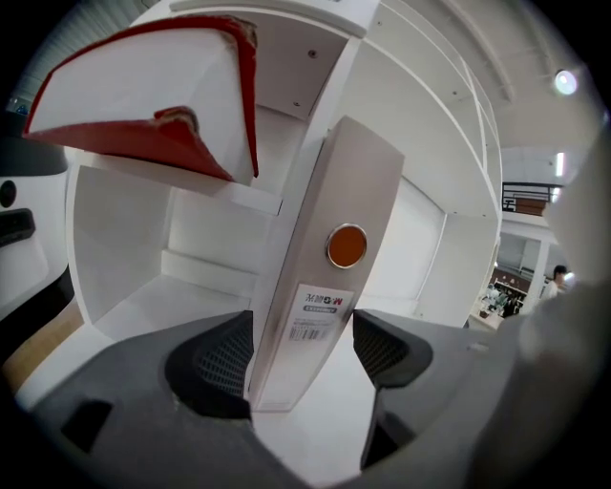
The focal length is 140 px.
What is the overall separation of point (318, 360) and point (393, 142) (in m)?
0.570

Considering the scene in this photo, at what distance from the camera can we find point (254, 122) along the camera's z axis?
0.089m

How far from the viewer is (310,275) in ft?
0.285

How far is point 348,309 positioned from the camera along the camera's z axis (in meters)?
0.104

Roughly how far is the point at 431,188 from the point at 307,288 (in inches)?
22.53

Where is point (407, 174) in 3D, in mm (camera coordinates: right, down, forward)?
(329, -216, 384)

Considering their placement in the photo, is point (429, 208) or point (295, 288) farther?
point (429, 208)

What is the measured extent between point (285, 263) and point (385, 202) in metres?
0.079

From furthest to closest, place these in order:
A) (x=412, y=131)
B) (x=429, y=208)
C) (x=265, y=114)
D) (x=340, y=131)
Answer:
(x=429, y=208) → (x=412, y=131) → (x=265, y=114) → (x=340, y=131)

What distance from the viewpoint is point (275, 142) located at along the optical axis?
0.980 ft

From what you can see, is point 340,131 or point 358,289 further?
point 358,289

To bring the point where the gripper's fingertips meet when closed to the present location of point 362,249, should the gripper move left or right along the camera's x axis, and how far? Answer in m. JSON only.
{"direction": "right", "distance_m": 0.030}

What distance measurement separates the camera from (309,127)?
0.097m

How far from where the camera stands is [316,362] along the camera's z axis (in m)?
0.106

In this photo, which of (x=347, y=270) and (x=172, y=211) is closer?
(x=347, y=270)

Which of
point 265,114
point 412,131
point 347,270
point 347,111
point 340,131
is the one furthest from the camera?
point 412,131

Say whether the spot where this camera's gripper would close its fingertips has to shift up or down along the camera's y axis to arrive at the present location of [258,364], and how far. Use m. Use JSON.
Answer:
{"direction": "down", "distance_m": 0.075}

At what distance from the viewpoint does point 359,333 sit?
2.99 inches

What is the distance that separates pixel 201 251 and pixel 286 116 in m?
0.394

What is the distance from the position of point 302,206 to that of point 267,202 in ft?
0.083

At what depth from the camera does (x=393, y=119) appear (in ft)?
1.153

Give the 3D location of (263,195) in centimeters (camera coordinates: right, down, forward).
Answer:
(-3.1, -3.3, 10.0)

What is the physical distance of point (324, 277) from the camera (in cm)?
8.9

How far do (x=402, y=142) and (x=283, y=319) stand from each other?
1.933 ft

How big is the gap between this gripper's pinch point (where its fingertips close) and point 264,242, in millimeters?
265

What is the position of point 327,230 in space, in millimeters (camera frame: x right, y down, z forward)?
(13, -6, 79)

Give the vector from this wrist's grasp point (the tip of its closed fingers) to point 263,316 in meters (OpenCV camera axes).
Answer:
(-0.045, 0.013, 0.006)
